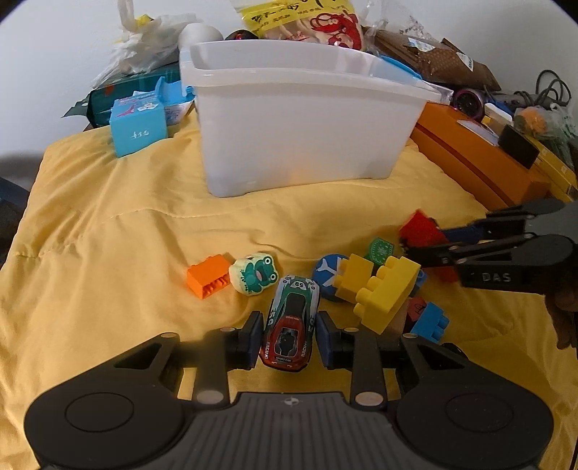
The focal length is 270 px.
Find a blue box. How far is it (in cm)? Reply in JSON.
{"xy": [139, 126], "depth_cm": 28.8}
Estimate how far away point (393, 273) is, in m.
0.154
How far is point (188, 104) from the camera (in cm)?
36.3
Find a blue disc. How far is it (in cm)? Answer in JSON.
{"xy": [327, 269], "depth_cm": 20.1}
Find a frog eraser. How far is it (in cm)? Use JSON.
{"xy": [255, 273], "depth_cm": 18.4}
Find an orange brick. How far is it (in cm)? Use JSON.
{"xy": [208, 277], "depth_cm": 18.0}
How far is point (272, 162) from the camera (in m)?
0.252
